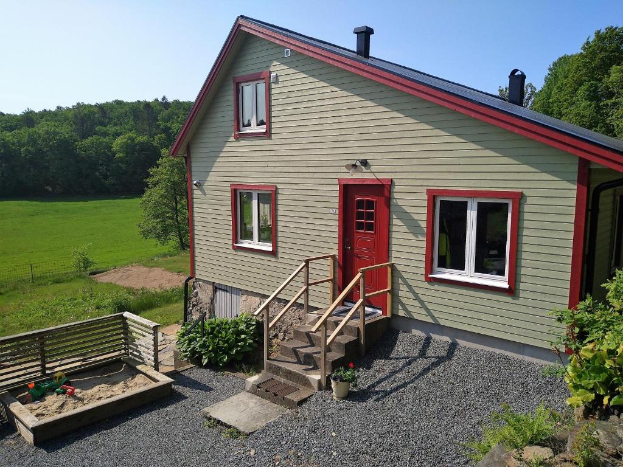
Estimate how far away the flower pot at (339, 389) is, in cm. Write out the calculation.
Opposite edges: (339, 381), (339, 400)
Actual size ≈ 29.3 cm
Apparent size = 400 - 381 = 19 px
Focal length ≈ 460 px
Distance = focal length * actual size / apparent size = 460 * 29.3 / 19 = 709.4 cm
